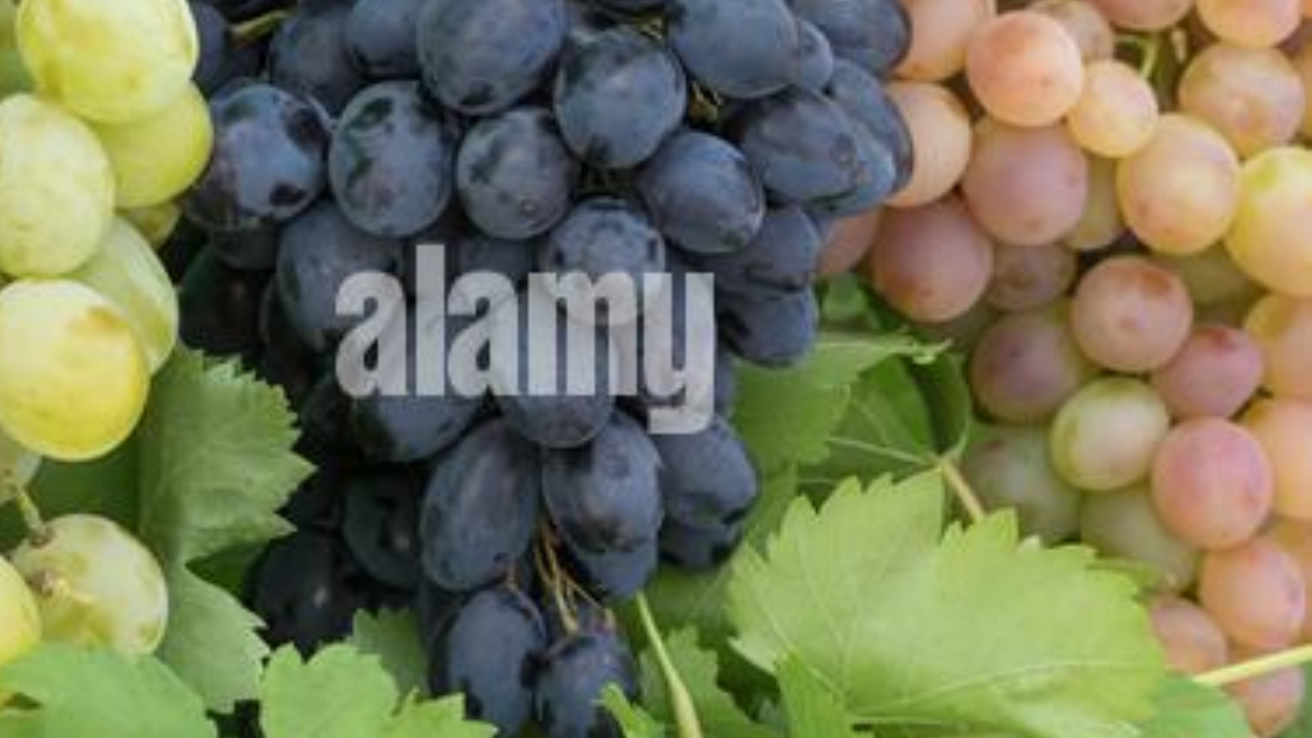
Operator: Is distance camera to the vine stem near <680, 718> smaller than 0.25 m?
Robot: no
Operator: Is distance camera to the black grape near <481, 508> smaller than 0.3 m?
Robot: no
Operator: Is distance camera to the pink grape near <1212, 484> smaller than 1 m?
Robot: yes
Operator: Is distance camera to point <806, 173> smaller than 1 m?
Robot: yes
